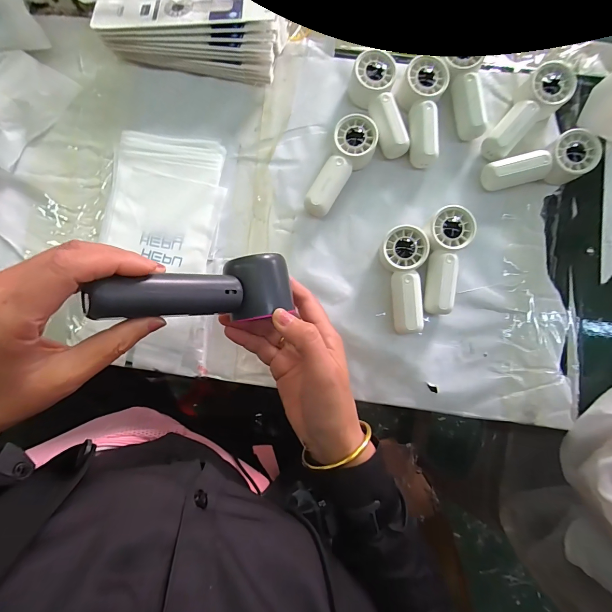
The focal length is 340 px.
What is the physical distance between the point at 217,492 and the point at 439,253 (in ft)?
0.979

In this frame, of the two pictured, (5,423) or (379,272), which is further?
(379,272)

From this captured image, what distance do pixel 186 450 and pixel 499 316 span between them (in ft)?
1.194

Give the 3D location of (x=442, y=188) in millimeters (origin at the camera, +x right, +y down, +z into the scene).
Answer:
(155, -134, 381)

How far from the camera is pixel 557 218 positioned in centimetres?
37.8

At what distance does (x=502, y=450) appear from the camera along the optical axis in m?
0.620

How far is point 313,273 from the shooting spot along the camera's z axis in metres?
0.369

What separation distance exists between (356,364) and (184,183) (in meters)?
0.282

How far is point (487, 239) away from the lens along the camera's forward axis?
1.245ft

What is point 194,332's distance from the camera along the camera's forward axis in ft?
1.198

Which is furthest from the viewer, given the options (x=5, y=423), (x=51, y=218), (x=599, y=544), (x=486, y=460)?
(x=486, y=460)

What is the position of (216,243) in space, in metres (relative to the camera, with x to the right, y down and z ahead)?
(-0.100, -0.070, 0.375)

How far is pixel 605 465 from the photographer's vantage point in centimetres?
29.9

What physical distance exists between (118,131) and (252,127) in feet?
0.508

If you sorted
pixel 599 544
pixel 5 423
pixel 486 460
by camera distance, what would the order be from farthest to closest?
pixel 486 460
pixel 599 544
pixel 5 423

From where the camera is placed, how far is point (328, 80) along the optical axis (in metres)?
0.393

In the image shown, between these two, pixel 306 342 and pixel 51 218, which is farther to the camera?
pixel 51 218

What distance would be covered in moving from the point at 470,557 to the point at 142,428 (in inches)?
43.18

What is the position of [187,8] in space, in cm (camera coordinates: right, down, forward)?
(-12.5, -31.5, 35.6)

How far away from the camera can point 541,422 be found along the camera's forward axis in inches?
14.15

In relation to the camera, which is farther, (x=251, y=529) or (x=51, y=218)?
(x=51, y=218)

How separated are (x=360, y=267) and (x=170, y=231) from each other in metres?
0.218

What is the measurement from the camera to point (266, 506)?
24.4 centimetres
